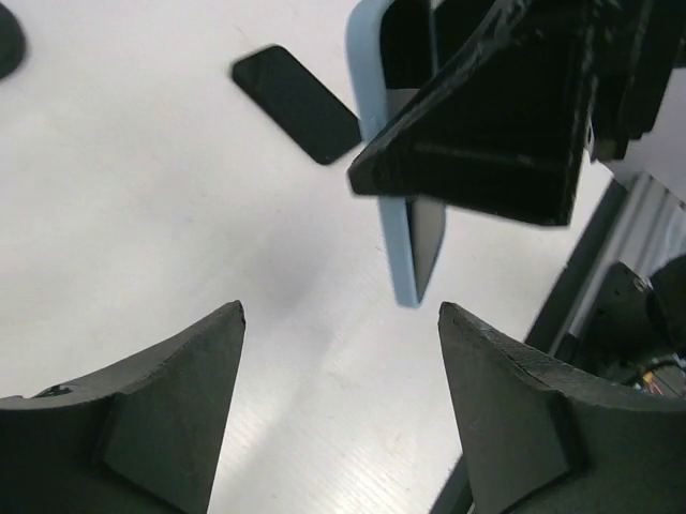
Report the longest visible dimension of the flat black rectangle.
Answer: 6.0 inches
